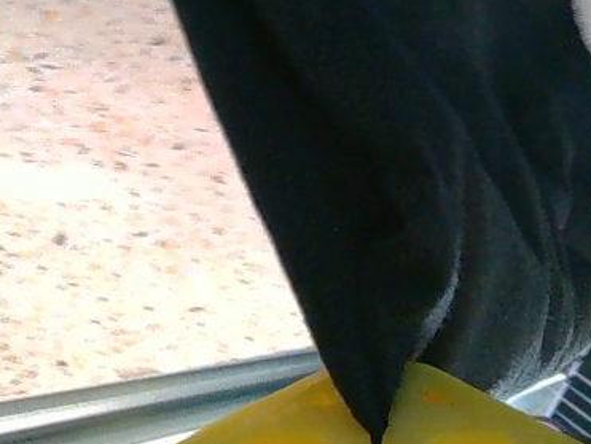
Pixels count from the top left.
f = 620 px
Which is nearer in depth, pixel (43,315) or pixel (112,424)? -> pixel (43,315)
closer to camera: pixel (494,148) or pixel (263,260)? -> pixel (494,148)
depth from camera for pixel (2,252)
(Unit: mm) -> about 205mm
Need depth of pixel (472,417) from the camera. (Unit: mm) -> about 74mm
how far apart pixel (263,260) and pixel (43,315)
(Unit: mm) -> about 92mm
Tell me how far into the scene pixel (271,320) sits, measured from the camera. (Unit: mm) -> about 308mm
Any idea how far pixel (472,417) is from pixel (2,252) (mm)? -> about 173mm
